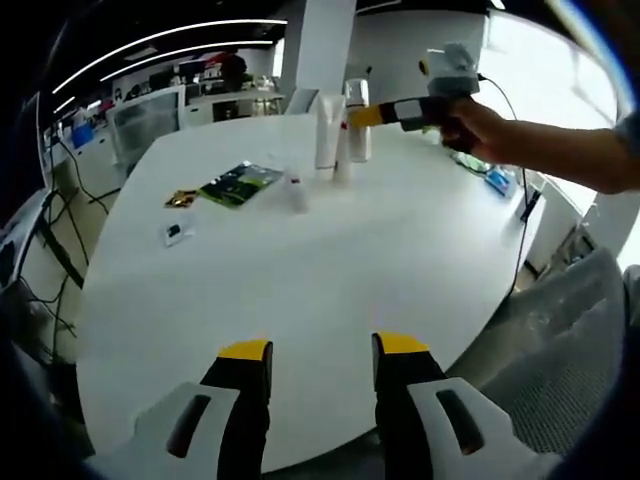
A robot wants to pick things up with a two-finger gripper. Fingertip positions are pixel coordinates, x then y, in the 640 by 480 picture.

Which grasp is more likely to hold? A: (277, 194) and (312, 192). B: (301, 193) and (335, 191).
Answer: A

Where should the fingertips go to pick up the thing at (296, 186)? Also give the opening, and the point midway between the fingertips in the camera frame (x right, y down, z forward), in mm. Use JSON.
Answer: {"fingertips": [[283, 190], [304, 189]], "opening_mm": 39, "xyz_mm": [-56, -93, 388]}

